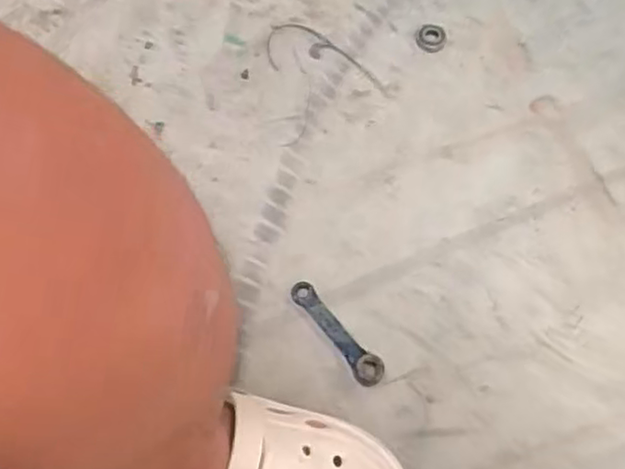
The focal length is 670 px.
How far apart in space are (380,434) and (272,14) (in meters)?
0.509

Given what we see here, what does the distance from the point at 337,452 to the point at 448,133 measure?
369mm

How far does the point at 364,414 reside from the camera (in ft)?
2.100

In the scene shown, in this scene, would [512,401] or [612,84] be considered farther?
[612,84]

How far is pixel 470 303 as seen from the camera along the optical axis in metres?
0.674

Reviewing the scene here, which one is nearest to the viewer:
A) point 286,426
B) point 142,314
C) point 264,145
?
point 142,314

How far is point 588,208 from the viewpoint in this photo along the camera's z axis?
0.720 meters

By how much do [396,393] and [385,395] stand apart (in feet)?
0.036

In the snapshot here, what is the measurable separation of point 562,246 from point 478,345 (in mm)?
142

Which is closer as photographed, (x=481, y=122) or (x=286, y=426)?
(x=286, y=426)

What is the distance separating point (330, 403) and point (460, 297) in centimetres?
17.0

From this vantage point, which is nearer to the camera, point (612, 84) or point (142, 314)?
point (142, 314)

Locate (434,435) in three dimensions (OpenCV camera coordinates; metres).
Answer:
(0.115, 0.190, 0.633)

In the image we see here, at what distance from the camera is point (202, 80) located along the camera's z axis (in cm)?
76.0

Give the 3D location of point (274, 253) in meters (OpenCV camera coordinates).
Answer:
(-0.040, 0.020, 0.694)

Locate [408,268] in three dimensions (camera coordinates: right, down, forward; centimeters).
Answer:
(9.9, 3.5, 68.7)

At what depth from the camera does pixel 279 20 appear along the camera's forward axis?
0.817m

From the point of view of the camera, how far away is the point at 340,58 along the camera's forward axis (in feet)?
2.567

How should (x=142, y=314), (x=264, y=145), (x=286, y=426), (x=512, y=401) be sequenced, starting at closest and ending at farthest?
(x=142, y=314), (x=286, y=426), (x=512, y=401), (x=264, y=145)

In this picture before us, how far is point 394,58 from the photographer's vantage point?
0.788m

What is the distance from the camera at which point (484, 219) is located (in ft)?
2.329

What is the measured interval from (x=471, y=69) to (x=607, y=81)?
159mm

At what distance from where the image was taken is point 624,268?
0.689 metres
